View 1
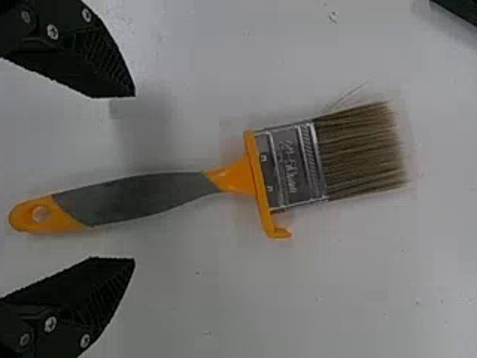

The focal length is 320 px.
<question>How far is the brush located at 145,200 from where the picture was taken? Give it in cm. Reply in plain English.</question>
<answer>The camera is 18.4 centimetres from the brush located at 145,200.</answer>
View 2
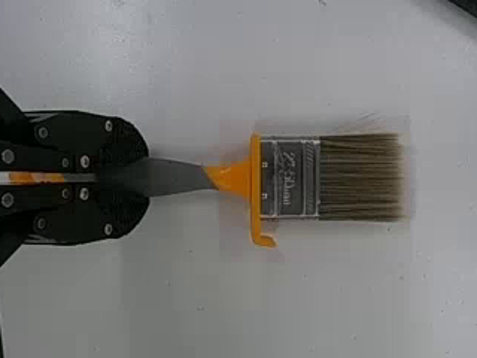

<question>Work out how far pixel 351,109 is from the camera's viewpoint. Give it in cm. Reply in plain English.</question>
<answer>Somewhere near 20.4 centimetres.</answer>
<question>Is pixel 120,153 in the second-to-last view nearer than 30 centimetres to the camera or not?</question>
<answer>Yes</answer>
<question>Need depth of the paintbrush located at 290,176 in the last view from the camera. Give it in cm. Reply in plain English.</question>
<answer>It's 18.5 centimetres away.</answer>
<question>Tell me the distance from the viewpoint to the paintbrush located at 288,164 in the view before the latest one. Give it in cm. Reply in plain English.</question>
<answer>Around 18.4 centimetres.</answer>
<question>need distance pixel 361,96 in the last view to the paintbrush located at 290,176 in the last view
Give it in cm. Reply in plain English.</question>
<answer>They're about 7.4 centimetres apart.</answer>
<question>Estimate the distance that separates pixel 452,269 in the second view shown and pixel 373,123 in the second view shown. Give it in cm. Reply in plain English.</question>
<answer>Approximately 11.4 centimetres.</answer>
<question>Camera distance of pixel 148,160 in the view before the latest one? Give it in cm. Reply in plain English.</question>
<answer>Pixel 148,160 in the view before the latest one sits about 19.5 centimetres away.</answer>
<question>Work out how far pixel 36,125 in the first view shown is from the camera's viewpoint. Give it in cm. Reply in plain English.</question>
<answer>Roughly 19.4 centimetres from the viewpoint.</answer>
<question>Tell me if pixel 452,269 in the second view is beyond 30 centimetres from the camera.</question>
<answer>No</answer>
